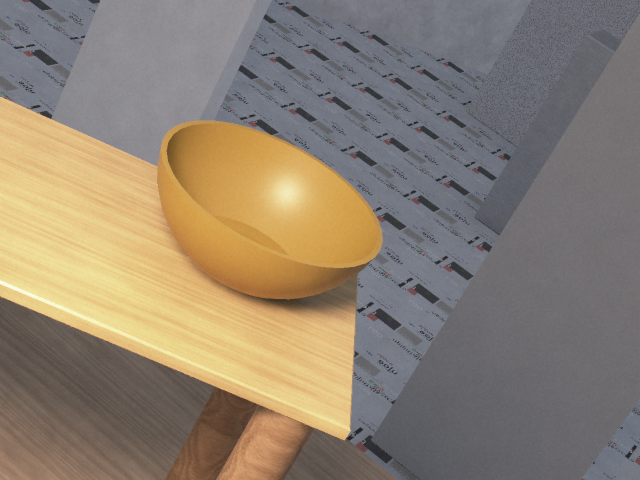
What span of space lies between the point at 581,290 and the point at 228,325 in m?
1.443

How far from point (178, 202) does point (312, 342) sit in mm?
97

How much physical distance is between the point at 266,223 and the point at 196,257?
8.3 centimetres

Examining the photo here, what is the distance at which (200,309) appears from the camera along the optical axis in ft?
2.091

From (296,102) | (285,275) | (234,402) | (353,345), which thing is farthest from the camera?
(296,102)

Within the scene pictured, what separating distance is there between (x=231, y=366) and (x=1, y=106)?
206mm

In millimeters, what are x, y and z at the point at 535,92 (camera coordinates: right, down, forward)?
(587, -402, 3655)

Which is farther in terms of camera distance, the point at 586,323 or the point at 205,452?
the point at 586,323

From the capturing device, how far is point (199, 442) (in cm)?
78.9

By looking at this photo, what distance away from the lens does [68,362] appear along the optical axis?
979 mm

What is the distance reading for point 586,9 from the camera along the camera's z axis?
11.598 ft

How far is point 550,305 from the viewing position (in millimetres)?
2041

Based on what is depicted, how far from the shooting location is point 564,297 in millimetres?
2028

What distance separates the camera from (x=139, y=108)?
8.233ft

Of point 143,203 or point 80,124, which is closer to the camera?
point 143,203

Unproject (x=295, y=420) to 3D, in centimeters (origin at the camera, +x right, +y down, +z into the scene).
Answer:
(-1.1, 8.3, 61.4)

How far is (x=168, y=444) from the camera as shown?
3.131ft

